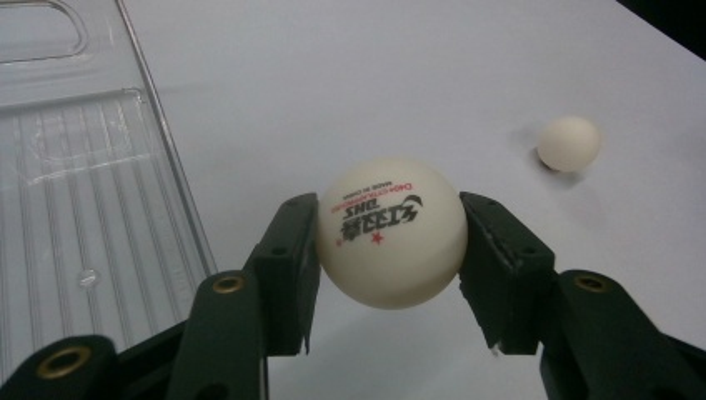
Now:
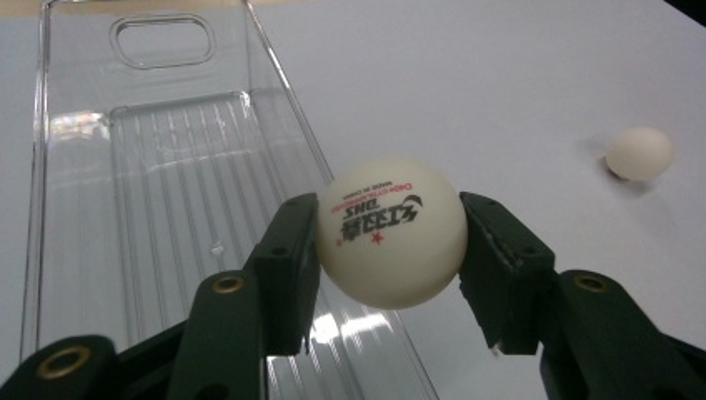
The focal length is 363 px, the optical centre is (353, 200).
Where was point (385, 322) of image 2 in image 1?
hidden
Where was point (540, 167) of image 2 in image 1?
[471, 162]
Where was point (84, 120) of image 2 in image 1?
out of view
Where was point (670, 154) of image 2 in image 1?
[597, 143]
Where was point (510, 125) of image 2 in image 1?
[440, 118]
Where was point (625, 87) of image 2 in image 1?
[557, 76]
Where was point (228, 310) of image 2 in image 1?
on the gripper
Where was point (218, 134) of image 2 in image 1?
[102, 139]
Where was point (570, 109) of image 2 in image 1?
[503, 99]
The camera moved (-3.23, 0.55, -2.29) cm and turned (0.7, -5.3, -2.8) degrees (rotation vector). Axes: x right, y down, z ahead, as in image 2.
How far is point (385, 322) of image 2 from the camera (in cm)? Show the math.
Match in image 1: hidden, so can't triangulate
Depth by eye ≈ 18.7 cm
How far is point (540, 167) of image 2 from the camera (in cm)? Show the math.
Match in image 1: (471, 162)
Lens distortion: small
Corrected for the turn = (471, 162) rotated by (-0.7, 5.3, 2.8) degrees = (511, 172)
Disparity in x = 511 - 540 = -29 px
Pixels from centre = 511 - 353 = 158 px
Depth = (focal length × move right - pixels from centre × move ahead) / disparity = (363 × (-3.23) - 158 × (-2.29)) / (-29) = (-1172.49 - (-361.82)) / (-29) = -810.67 / (-29) = 28.0 cm
